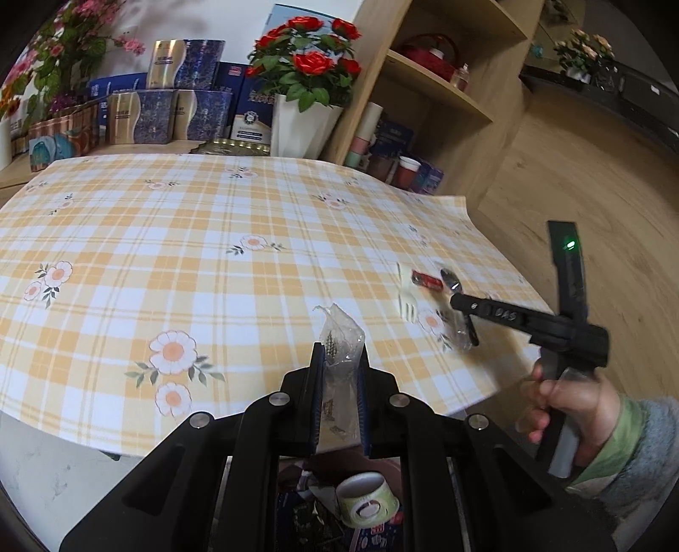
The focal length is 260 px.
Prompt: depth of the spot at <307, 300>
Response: about 252mm

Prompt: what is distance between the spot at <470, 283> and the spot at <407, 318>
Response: about 200mm

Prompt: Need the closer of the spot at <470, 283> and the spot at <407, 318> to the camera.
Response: the spot at <407, 318>

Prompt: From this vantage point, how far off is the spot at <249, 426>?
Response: about 62mm

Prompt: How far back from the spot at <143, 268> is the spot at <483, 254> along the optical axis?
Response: about 357mm

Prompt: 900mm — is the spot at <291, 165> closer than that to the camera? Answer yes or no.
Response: yes

